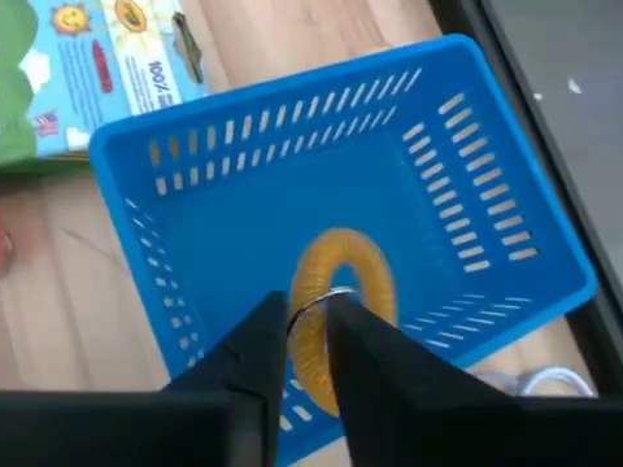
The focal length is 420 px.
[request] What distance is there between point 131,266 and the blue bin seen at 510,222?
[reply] approx. 0.151 m
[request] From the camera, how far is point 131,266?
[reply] approx. 0.118 m
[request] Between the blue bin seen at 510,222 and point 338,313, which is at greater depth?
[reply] the blue bin seen at 510,222
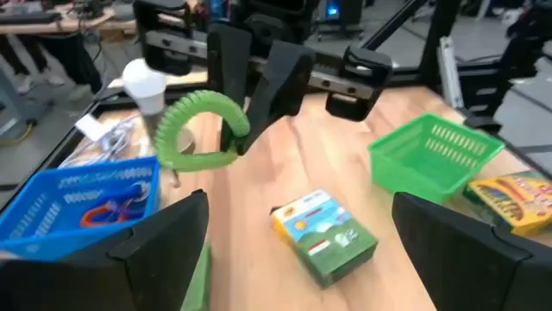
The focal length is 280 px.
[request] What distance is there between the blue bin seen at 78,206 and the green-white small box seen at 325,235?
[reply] approx. 0.328 m
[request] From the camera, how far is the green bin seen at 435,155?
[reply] approx. 0.432 m
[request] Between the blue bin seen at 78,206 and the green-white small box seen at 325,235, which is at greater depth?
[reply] the blue bin
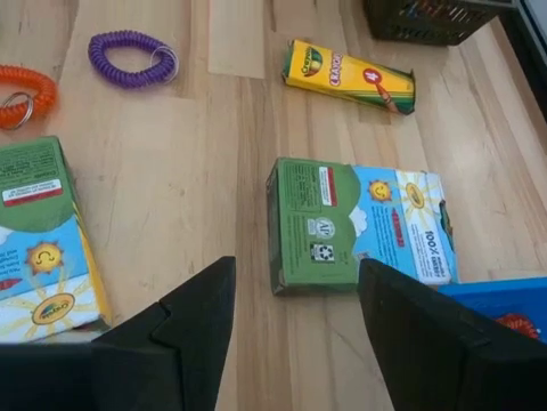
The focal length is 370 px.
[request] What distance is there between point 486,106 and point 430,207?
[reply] approx. 0.153 m
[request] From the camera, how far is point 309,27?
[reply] approx. 0.306 m
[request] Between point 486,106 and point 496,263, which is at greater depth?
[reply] point 486,106
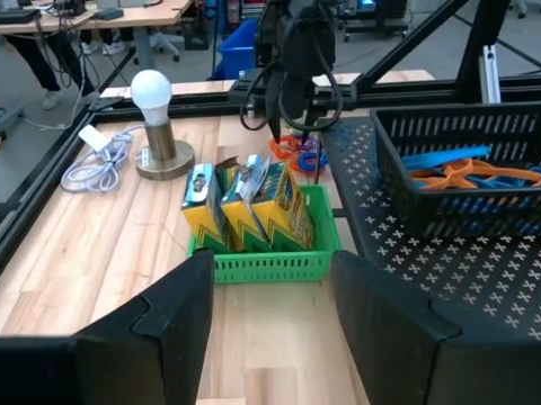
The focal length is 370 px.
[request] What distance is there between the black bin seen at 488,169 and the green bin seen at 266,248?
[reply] approx. 0.211 m
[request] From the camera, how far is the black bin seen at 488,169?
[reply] approx. 0.292 m
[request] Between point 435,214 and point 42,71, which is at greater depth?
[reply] point 42,71
